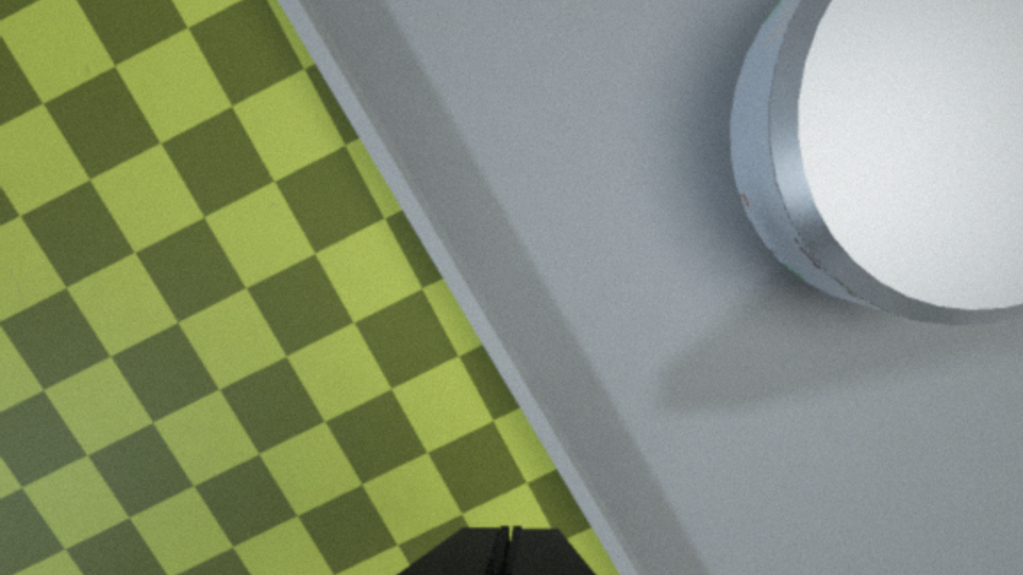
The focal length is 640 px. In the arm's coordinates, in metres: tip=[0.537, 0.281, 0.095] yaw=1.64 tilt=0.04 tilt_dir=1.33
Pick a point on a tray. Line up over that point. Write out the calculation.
Tray: at (684, 347)
Going straight down, the gripper lands at: (518, 462)
Offset right in the picture: about 0.042 m
Offset up in the picture: about 0.031 m
Picture right, in the arm's axes = (cos(yaw), sin(yaw)) = (cos(1.64), sin(1.64)) = (-0.069, 0.998)
Picture up, in the arm's axes = (-sin(yaw), cos(yaw)) = (-0.998, -0.069)
Move = offset right * picture right + offset up * picture up = 0.042 * (-0.069, 0.998) + 0.031 * (-0.998, -0.069) = (-0.034, 0.040) m
Target = tip + move = (0.537, 0.281) + (-0.034, 0.040) = (0.503, 0.321) m
Distance to move = sqrt((-0.034)^2 + 0.040^2) = 0.052 m
Lined up already (within 0.02 m)? 0.052 >= 0.02, so no
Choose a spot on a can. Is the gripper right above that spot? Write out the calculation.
Can: at (949, 108)
Going straight down, the gripper lands at: (518, 462)
Offset right in the picture: about 0.082 m
Offset up in the picture: about 0.086 m
Picture right, in the arm's axes = (cos(yaw), sin(yaw)) = (cos(1.64), sin(1.64)) = (-0.069, 0.998)
Picture up, in the arm's axes = (-sin(yaw), cos(yaw)) = (-0.998, -0.069)
Move = offset right * picture right + offset up * picture up = 0.082 * (-0.069, 0.998) + 0.086 * (-0.998, -0.069) = (-0.091, 0.076) m
Target = tip + move = (0.537, 0.281) + (-0.091, 0.076) = (0.446, 0.357) m
Distance to move = sqrt((-0.091)^2 + 0.076^2) = 0.119 m
Lined up (within 0.02 m)? 0.119 >= 0.02, so no
